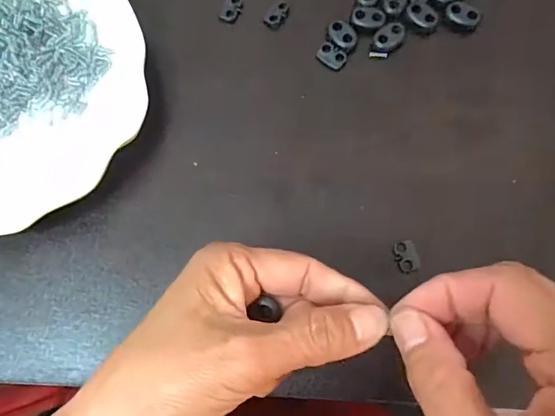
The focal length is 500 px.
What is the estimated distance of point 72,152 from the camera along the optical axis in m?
0.283

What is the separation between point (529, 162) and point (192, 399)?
23.1cm

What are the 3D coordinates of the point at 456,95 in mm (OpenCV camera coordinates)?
(105, -66, 297)

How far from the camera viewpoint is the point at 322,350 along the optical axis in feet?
0.605

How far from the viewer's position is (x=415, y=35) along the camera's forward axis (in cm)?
30.7

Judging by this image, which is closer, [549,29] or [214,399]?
[214,399]

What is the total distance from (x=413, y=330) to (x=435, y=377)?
0.020 meters

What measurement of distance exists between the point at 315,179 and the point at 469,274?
0.124m

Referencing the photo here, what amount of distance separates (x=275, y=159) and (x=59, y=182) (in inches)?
4.94

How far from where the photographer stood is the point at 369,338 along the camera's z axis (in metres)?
0.194

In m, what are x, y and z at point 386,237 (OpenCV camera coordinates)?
(0.061, 0.017, 0.281)

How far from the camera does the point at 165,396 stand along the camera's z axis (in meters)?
0.175

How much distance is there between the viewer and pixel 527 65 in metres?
0.302

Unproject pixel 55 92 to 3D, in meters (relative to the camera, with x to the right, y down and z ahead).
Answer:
(-0.136, -0.071, 0.298)

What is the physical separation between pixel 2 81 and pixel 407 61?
0.810 ft

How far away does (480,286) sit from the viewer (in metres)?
0.180

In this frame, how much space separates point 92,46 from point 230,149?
0.106 metres

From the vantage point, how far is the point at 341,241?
28.6 centimetres

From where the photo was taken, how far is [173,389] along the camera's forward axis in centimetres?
17.4

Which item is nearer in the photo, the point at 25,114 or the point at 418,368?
the point at 418,368
